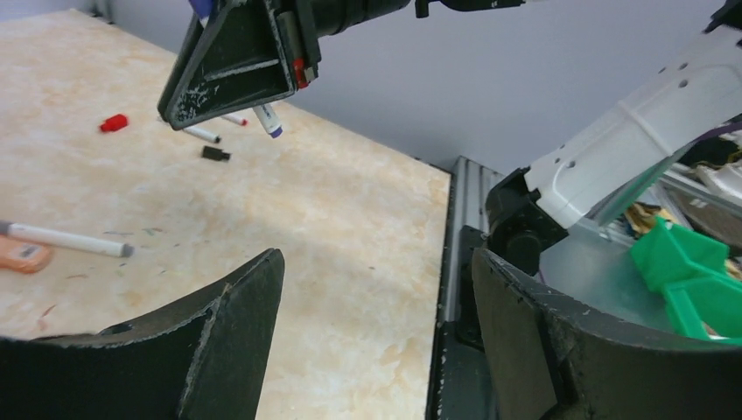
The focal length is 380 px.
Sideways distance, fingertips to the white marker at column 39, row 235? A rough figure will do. 11 inches to the left
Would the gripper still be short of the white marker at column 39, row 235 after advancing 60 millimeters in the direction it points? yes
